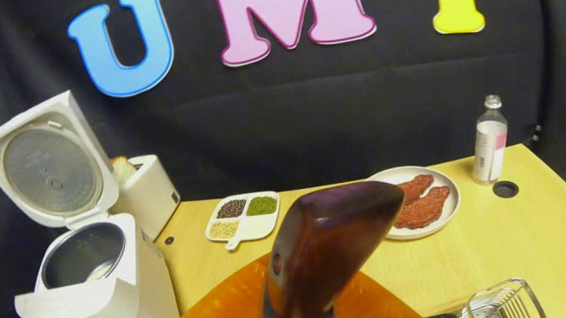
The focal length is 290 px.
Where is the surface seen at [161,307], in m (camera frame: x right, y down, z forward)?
(-0.165, 0.232, 0.301)

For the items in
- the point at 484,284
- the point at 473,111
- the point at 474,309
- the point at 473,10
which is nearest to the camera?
the point at 474,309

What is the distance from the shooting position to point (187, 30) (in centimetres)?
54.1

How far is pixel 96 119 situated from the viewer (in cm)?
66.3

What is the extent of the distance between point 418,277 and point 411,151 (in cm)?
44.1

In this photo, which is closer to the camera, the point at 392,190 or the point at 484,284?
the point at 392,190

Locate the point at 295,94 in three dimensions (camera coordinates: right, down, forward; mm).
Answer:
(28, -168, 618)

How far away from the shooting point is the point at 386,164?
0.706 meters

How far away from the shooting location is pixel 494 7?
463 mm

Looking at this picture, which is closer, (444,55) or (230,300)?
(230,300)

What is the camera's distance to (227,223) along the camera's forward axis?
0.555m

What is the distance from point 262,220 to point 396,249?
261 millimetres

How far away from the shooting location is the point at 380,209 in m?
0.073

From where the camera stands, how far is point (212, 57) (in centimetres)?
57.6

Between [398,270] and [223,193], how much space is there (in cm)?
54.0

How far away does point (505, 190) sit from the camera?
1.321ft

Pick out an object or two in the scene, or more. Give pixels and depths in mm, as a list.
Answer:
- wooden spoon (325, 248): 69 mm

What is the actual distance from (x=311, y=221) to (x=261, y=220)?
0.489 metres
